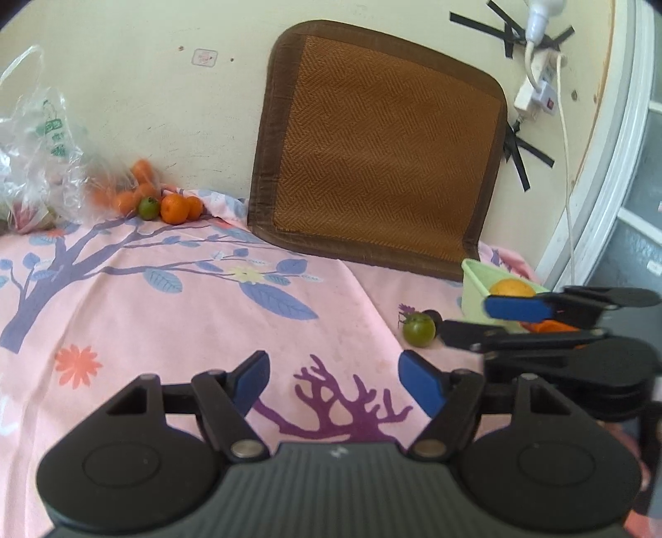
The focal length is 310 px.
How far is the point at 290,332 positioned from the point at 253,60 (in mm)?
357

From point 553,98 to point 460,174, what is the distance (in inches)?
9.19

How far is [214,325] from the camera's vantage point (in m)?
0.201

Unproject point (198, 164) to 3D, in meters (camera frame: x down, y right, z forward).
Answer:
(-0.170, -0.197, 0.381)

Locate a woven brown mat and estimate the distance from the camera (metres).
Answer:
(381,157), 0.415 metres

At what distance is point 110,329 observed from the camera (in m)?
0.159

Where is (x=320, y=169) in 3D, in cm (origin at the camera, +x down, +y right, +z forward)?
(-16.1, -2.4, 41.1)

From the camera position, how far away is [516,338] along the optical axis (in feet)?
0.477

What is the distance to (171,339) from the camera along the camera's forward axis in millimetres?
175

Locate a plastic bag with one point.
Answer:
(39, 153)

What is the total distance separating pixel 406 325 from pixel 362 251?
17.5 cm

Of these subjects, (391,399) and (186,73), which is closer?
(391,399)

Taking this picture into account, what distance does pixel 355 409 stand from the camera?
6.90 inches

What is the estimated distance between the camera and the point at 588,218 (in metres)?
0.520

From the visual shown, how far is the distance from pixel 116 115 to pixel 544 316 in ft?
1.783

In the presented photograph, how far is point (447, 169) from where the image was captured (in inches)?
17.29

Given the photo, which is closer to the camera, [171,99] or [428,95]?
[171,99]

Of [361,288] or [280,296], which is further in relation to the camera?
[361,288]

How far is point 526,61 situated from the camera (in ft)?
0.995

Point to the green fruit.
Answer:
[419,329]
